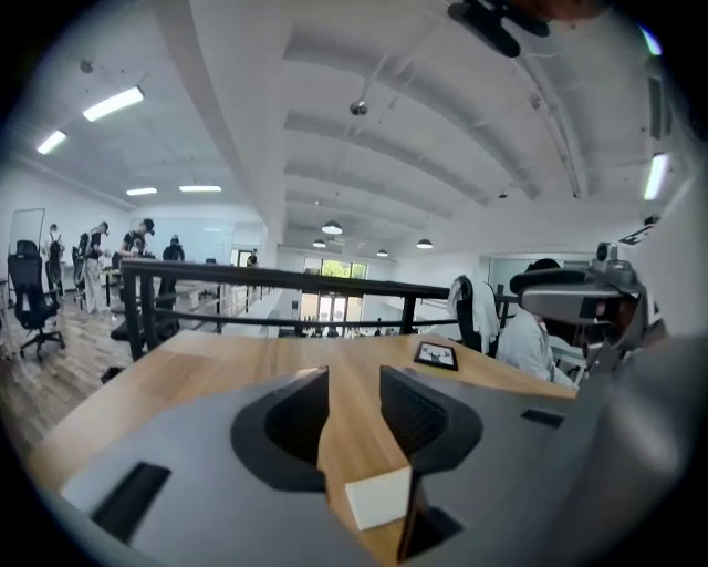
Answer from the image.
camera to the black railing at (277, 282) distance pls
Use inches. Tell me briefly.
The camera is separated from the black railing at (277, 282) by 26.7 inches.
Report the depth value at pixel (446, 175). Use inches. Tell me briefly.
The camera is separated from pixel (446, 175) by 124.8 inches.
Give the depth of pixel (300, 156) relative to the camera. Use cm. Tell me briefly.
The distance from the camera to pixel (300, 156) is 310.9 centimeters.
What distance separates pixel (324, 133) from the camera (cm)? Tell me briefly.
Pixel (324, 133) is at a depth of 235.2 centimeters.
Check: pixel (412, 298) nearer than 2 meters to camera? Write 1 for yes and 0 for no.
1
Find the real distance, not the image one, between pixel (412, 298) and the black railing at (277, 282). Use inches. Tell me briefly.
Measured in 3D, the distance from pixel (412, 298) to the black railing at (277, 282) is 28.2 inches.
